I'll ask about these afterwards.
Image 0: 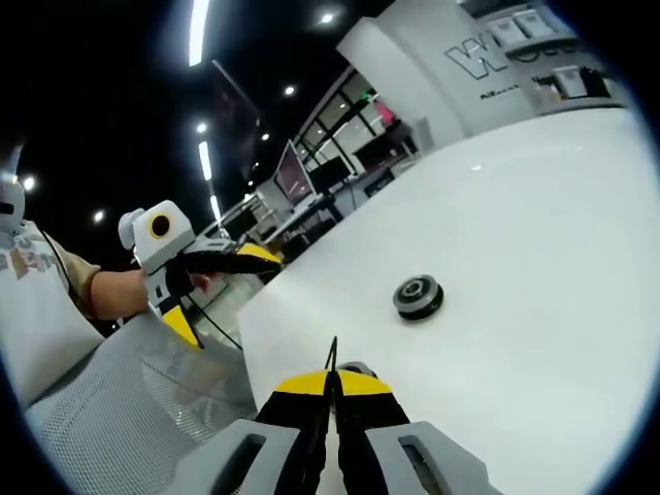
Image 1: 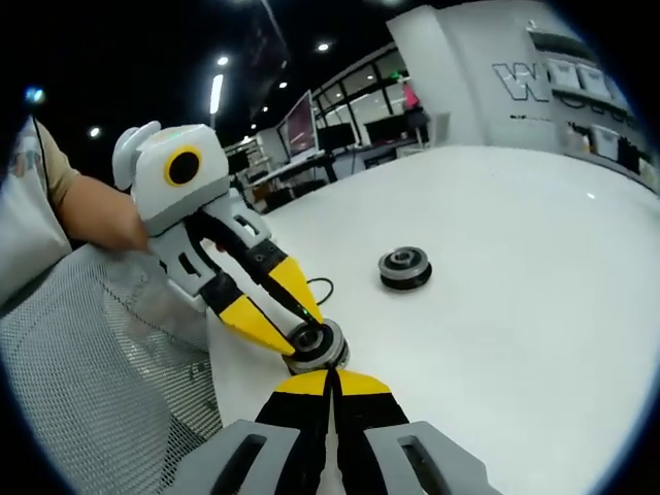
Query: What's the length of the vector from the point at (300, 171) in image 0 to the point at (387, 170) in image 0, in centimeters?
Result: 156.3 centimetres.
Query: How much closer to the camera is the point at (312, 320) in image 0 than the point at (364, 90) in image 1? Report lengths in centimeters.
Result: 236.8 centimetres.
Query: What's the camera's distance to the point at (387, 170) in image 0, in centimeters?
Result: 198.7 centimetres.
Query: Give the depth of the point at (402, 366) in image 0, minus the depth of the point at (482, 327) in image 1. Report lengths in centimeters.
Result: 3.0 centimetres.
